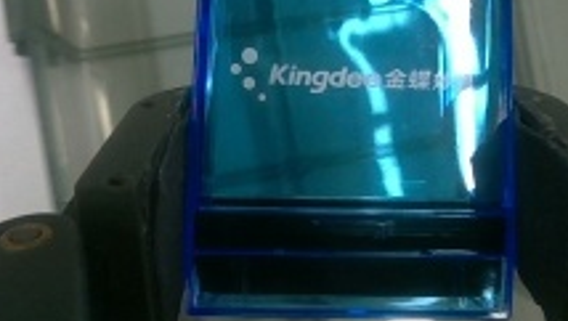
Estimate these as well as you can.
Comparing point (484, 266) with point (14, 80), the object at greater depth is point (14, 80).
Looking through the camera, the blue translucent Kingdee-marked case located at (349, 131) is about 8.8 cm away.
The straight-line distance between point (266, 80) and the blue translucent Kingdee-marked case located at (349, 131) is 1.5 cm.
